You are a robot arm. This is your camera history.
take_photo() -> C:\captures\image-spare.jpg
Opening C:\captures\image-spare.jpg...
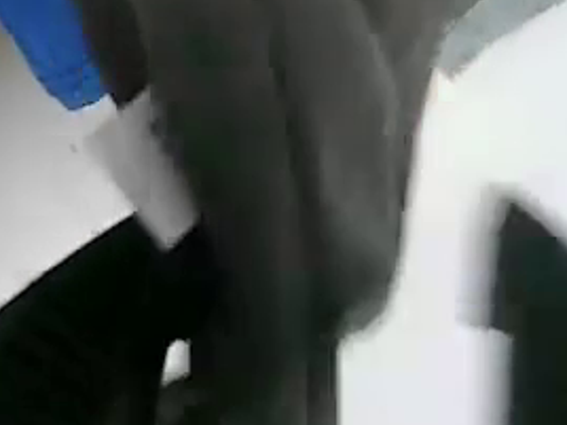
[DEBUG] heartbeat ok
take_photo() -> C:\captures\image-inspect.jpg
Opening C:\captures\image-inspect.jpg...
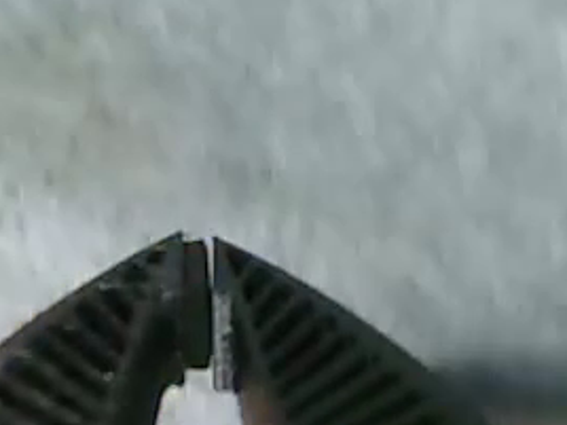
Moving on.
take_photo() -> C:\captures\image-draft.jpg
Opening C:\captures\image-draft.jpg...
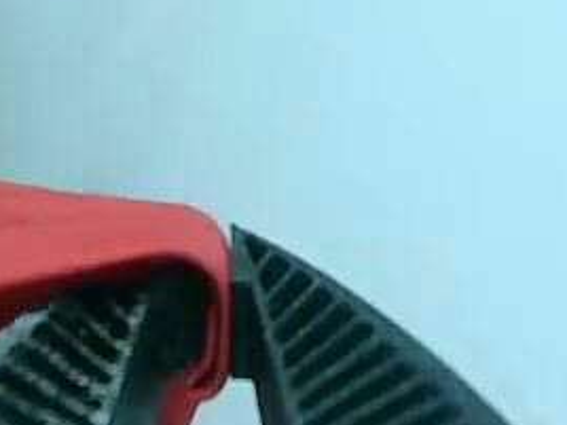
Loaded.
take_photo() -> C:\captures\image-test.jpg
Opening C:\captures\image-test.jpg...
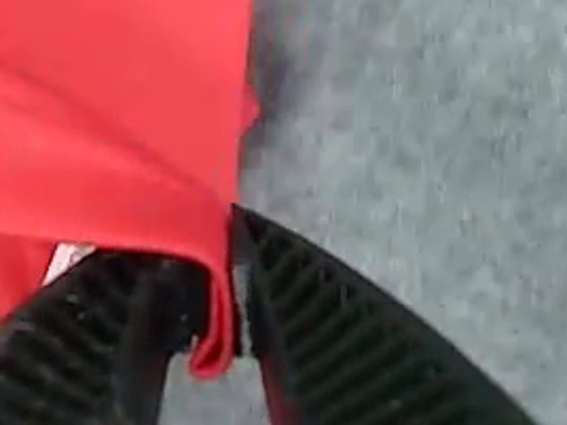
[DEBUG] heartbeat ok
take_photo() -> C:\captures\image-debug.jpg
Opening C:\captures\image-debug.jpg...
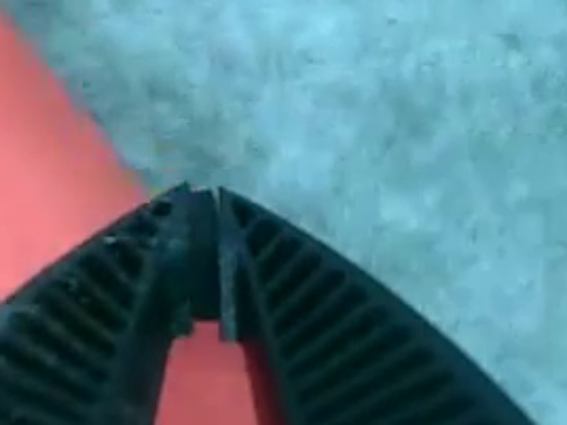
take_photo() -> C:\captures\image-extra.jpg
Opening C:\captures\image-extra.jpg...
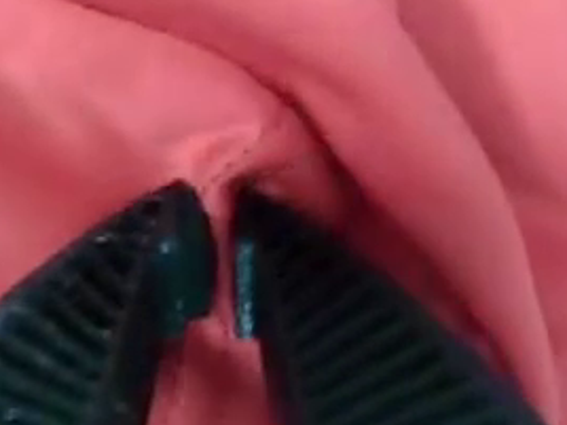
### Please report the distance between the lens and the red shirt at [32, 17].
Roughly 0.118 meters from the viewpoint.

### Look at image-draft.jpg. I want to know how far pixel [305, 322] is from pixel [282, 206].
Estimated: 0.843 meters.

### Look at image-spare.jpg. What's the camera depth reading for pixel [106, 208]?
Close to 0.365 meters.

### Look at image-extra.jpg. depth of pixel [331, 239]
About 0.118 meters.

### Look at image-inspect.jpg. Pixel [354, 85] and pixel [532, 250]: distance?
Straight line: 0.063 meters.

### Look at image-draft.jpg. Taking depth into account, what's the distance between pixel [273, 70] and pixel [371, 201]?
roughly 0.192 meters

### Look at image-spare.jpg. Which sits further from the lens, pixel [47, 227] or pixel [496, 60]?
Pixel [47, 227] is the more distant one.

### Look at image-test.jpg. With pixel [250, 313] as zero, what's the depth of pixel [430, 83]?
Pixel [430, 83] sits 0.120 meters further back.

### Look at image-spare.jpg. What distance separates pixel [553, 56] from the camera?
Estimated at 0.315 meters.

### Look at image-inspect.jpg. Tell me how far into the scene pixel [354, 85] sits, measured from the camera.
Around 0.217 meters.

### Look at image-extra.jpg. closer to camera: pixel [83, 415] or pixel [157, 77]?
Should be pixel [83, 415].

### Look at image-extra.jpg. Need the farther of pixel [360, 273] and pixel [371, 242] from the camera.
Pixel [371, 242], by depth.

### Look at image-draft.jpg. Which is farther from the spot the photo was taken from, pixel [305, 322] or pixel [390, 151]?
Pixel [390, 151], by depth.

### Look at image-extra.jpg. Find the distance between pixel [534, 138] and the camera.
Roughly 0.121 meters.

